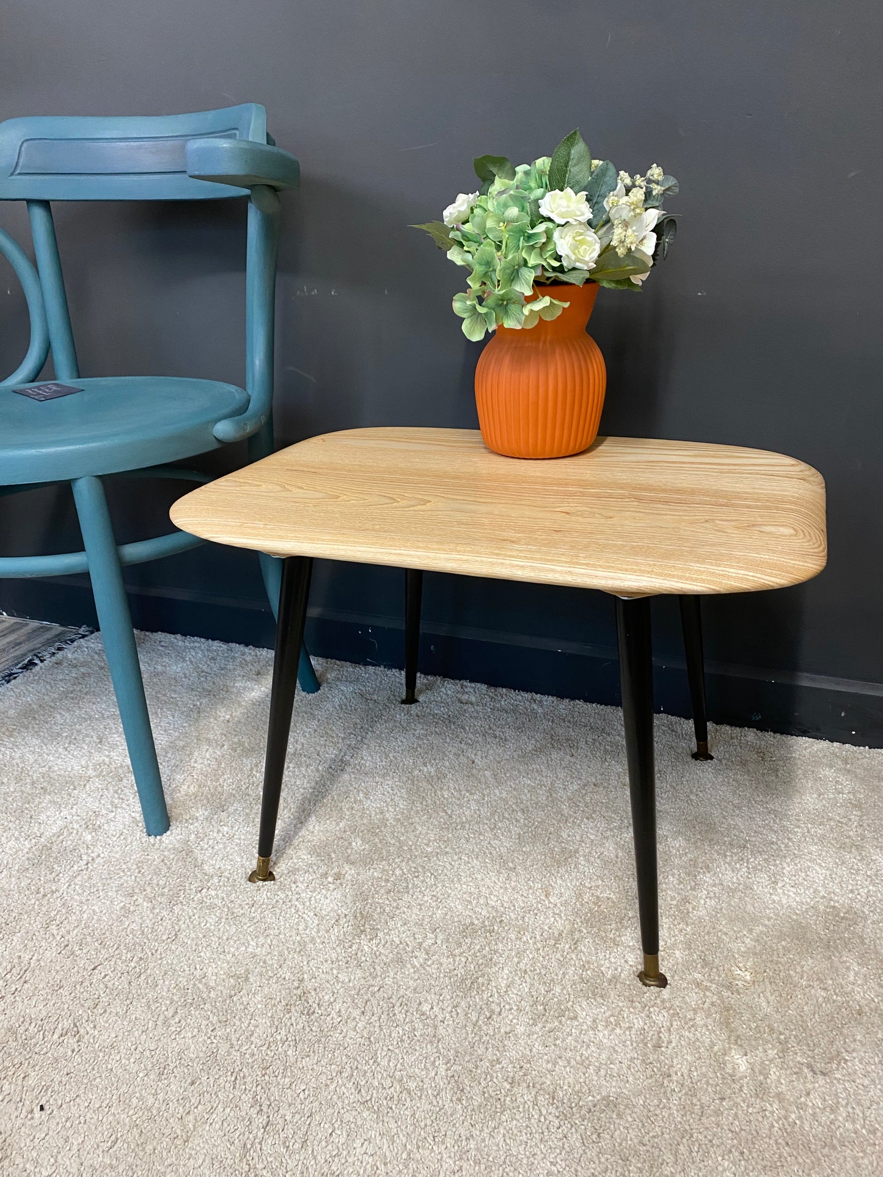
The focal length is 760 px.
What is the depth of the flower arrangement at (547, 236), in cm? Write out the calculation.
Edge pixels: (449, 260), (674, 177)
Physical size ≈ 25.0 cm
Apparent size = √((674 - 449)² + (260 - 177)²) = 240 px
Depth = focal length · physical size / apparent size = 760 · 25.0 / 240 = 79.2 cm
